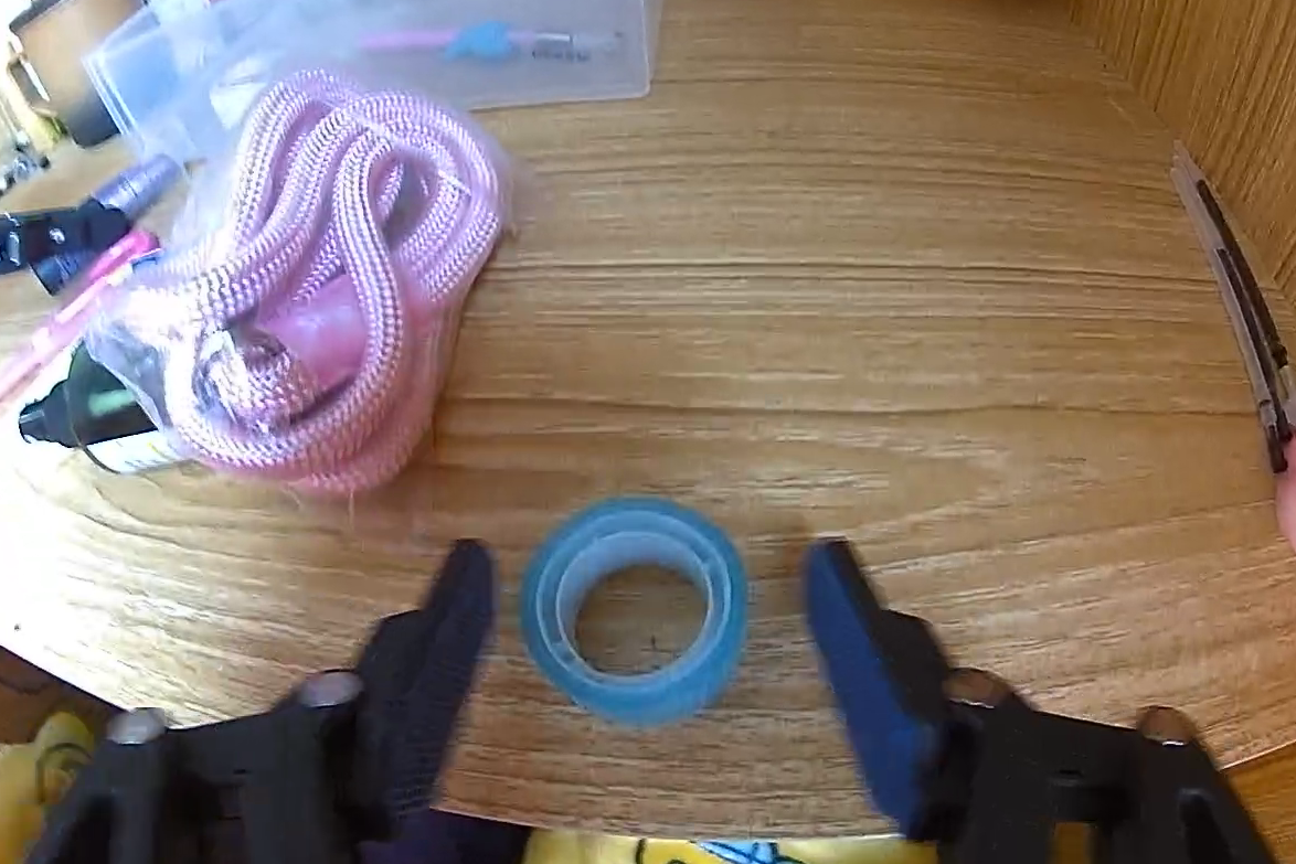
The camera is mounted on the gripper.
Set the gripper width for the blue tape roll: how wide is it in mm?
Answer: Around 38 millimetres
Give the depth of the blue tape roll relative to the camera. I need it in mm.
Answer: Around 120 millimetres
